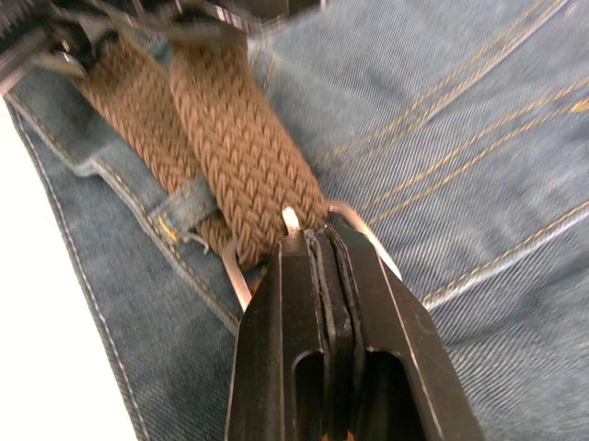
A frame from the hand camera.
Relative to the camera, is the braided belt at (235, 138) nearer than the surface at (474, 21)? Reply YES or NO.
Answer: YES
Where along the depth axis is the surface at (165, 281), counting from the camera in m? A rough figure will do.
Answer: 0.12
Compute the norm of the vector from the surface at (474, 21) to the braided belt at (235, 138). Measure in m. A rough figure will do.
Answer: 0.15
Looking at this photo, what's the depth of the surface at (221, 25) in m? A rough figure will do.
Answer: 0.08
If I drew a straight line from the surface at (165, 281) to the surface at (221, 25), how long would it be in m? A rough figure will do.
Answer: 0.08
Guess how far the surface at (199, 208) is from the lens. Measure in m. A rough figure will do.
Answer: 0.11
